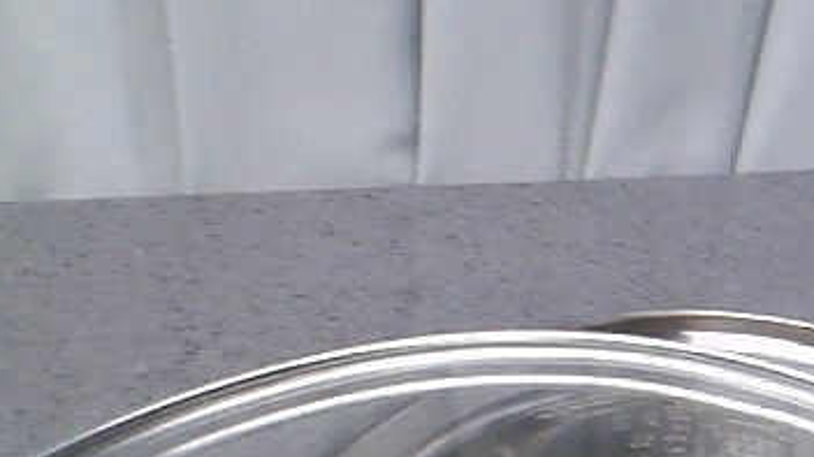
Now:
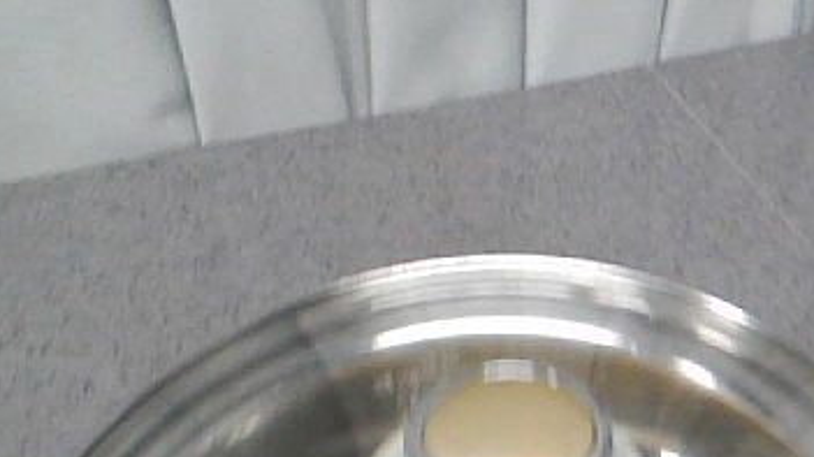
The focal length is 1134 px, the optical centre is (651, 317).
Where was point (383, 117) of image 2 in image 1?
[595, 182]
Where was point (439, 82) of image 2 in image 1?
[652, 156]
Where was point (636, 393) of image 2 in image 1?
out of view
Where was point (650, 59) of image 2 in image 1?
out of view
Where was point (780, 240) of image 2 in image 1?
out of view
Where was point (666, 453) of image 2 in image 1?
out of view
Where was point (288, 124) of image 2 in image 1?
[501, 176]
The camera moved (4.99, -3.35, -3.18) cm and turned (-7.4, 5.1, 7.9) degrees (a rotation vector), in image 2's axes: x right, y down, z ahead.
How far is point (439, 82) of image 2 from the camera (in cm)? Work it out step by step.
In image 1: (652, 156)
Lens distortion: small
Without the rotation = (652, 156) rotated by (7.4, -5.1, -7.9) degrees = (516, 11)
Shift in x = 516 - 439 = 77 px
Pixels from centre = 516 - 651 = -135 px
Depth = (focal length * move right - pixels from centre * move ahead) / shift = (1134 * 4.99 - (-135) * (-3.18)) / 77 = (5658.66 - 429.3) / 77 = 5229.36 / 77 = 67.9 cm
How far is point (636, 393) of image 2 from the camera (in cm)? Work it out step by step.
In image 1: out of view, so can't triangulate
Depth by eye ~ 36.4 cm
